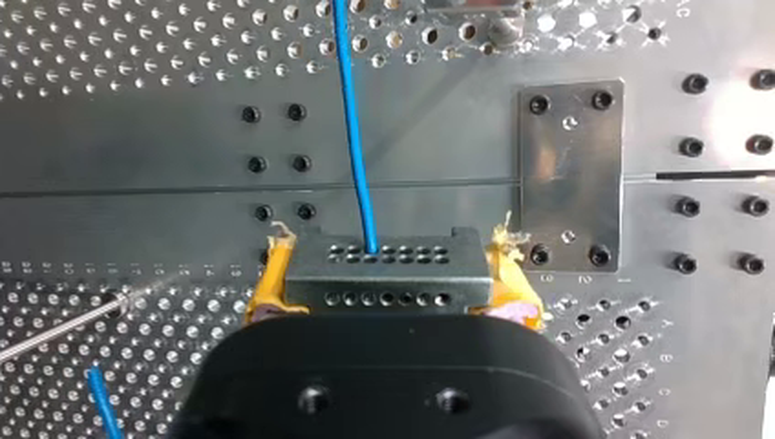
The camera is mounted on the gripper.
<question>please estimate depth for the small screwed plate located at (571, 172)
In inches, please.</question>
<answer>I'd say 11.5 inches.</answer>
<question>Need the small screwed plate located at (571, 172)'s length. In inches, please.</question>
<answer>It comes to about 3.9 inches.</answer>
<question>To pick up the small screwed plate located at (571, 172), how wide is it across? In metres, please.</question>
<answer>About 0.051 metres, judging by the image.</answer>
